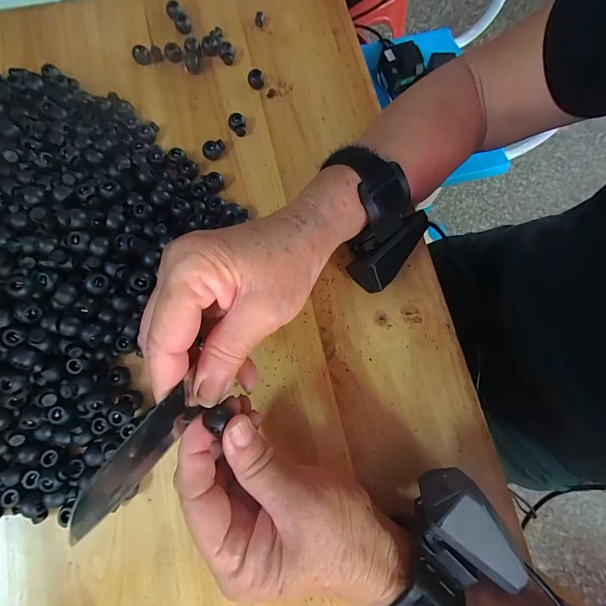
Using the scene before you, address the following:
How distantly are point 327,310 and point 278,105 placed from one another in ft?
0.666

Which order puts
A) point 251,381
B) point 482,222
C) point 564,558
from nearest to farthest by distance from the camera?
point 251,381, point 564,558, point 482,222

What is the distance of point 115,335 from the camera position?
10.06 inches

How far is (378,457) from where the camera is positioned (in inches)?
9.73

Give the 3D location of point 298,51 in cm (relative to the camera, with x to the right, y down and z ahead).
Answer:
(-0.5, -25.1, 33.4)

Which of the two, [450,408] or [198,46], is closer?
[450,408]

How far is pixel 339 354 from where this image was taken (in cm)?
26.3

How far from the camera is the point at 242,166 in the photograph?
303mm

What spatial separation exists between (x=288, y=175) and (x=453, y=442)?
258 mm

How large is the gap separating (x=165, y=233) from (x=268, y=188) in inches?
3.83

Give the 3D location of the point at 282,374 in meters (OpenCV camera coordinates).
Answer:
(-0.016, 0.055, 0.259)

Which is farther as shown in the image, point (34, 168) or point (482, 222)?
point (482, 222)

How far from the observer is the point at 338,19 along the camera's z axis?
1.112ft

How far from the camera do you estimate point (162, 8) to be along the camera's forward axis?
333 millimetres

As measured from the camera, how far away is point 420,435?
25.1 centimetres

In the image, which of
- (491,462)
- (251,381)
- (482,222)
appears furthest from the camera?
(482,222)

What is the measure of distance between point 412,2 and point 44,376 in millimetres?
1881

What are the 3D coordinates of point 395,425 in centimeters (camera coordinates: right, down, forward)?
(6.9, 9.2, 25.2)

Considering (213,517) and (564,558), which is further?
(564,558)

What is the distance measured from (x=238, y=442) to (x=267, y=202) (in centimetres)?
20.1

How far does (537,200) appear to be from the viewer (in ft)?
3.670

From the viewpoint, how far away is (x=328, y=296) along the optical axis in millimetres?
275

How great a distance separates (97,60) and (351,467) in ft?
1.432
